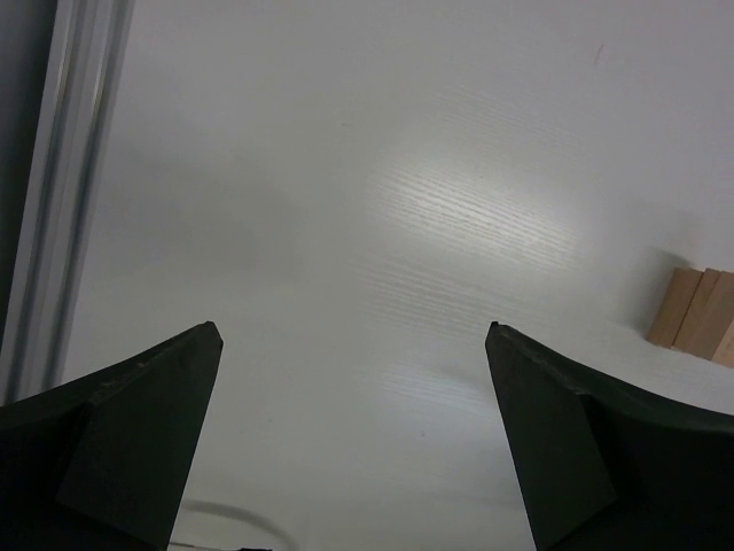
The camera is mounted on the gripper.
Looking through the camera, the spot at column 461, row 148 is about 35.7cm away.
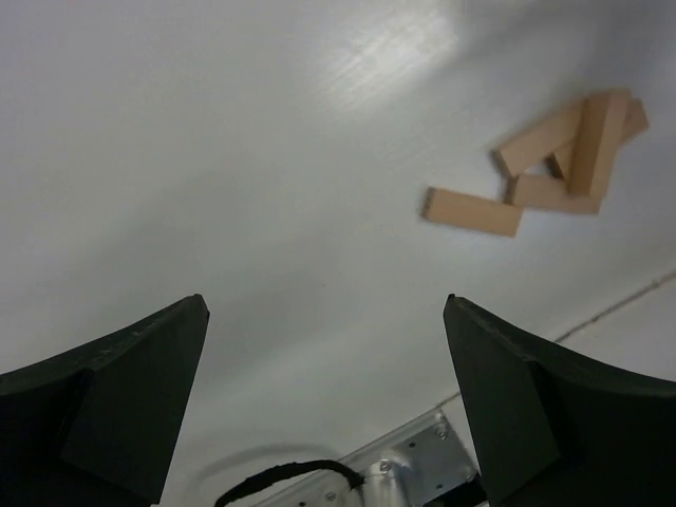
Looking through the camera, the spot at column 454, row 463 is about 37.9cm away.
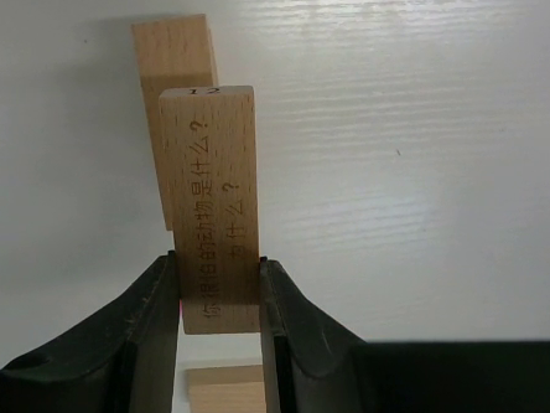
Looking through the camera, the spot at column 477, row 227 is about 26.3cm away.
